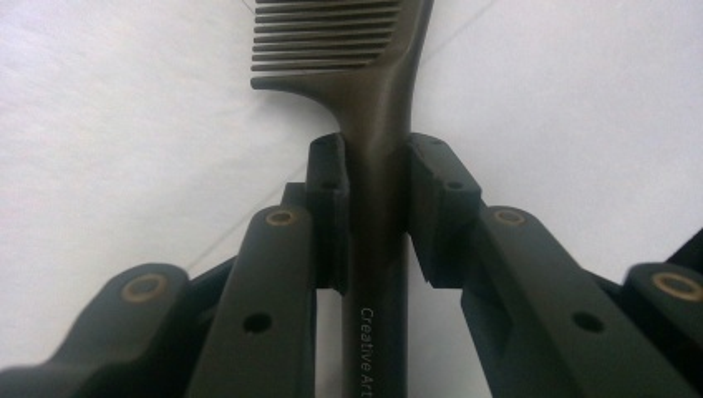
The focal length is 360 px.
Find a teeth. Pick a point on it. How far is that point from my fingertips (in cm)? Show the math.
Where the fingertips would meet: at (367, 183), depth: about 10.8 cm
Teeth: at (319, 35), depth: about 9.3 cm
Ahead = object depth - fingertip depth = 9.3 - 10.8 = -1.5 cm
Right of the fingertips: about -1.3 cm
Down from the fingertips: about -3.8 cm
Straight-line distance = sqrt(ahead^2 + right^2 + down^2) = sqrt((-1.5)^2 + (-1.3)^2 + (-3.8)^2) = 4.3 cm
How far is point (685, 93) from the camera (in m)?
0.12
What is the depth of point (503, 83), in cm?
12.0
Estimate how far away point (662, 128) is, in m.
0.12
